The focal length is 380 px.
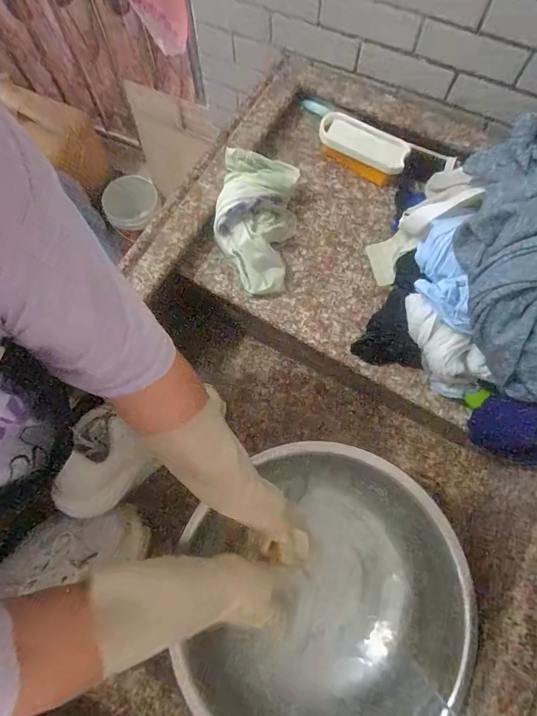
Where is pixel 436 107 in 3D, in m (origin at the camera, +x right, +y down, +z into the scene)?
(0.264, -0.394, 0.607)

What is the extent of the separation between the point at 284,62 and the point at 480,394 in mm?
628

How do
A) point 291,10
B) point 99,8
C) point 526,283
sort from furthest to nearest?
point 99,8 → point 291,10 → point 526,283

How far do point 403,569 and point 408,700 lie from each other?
0.451 ft

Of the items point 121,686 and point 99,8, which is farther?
point 99,8

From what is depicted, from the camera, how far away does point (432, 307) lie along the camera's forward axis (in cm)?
46.5

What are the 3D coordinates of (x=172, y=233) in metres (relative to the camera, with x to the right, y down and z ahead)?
(-0.135, -0.173, 0.538)

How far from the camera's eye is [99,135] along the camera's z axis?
4.500 feet

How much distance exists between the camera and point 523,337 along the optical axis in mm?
374

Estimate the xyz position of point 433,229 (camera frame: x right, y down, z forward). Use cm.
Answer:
(20.5, -16.0, 47.7)

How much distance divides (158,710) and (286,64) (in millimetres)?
1005

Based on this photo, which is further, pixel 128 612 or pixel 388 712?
pixel 388 712

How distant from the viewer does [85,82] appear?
1246 millimetres

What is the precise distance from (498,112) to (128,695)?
39.62 inches

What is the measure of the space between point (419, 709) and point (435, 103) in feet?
2.722

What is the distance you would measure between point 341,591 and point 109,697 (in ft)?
1.145

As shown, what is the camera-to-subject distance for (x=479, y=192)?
0.425 metres

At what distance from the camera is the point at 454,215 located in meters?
0.448

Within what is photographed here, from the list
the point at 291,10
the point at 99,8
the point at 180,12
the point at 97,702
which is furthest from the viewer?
the point at 99,8

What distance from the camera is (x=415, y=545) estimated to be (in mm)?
523

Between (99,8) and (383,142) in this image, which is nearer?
(383,142)

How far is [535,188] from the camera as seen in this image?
36.4 centimetres

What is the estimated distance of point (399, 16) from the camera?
54.6 cm
